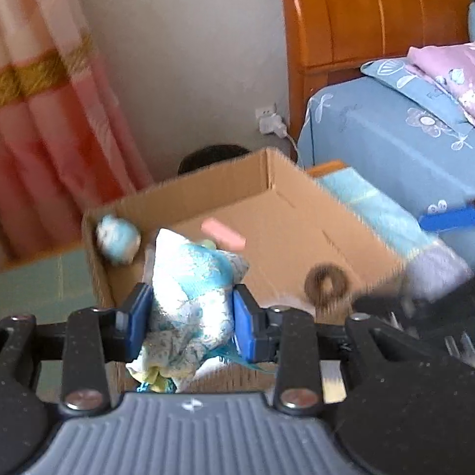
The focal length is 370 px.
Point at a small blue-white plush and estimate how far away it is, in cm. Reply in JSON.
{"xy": [118, 237], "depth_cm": 40.1}
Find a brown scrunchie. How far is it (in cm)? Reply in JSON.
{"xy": [314, 277], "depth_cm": 34.2}
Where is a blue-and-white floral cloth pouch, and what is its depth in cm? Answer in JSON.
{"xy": [191, 320], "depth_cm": 13.1}
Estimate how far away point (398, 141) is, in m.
0.789
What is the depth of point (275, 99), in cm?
127.5
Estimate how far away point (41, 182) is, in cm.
67.0
